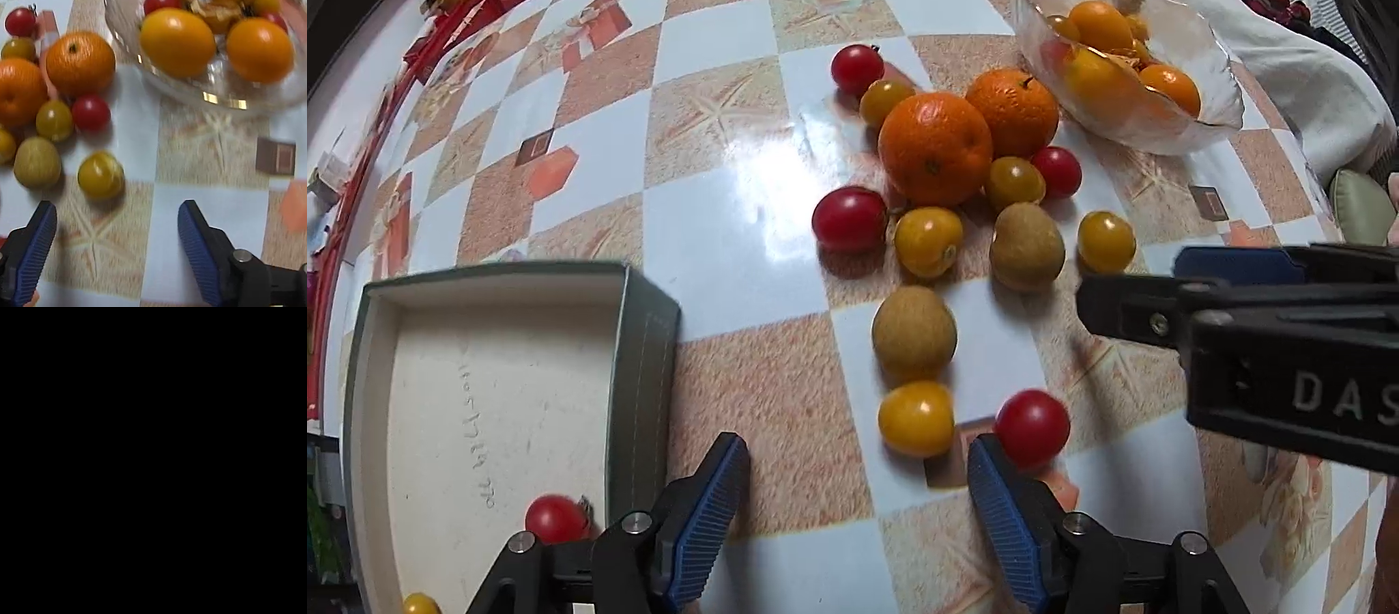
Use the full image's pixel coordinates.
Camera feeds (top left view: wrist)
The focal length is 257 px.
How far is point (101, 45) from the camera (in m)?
0.123
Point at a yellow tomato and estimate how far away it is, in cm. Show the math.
Pixel: (101, 175)
Endpoints: (85, 158), (116, 197)
Apparent size = sqrt((116 - 85)**2 + (197 - 158)**2) = 50 px
Real size ~ 2.5 cm
Depth = focal length * real size / apparent size = 257 * 2.5 / 50 = 12.8 cm
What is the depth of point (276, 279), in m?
0.064
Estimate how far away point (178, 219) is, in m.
0.123
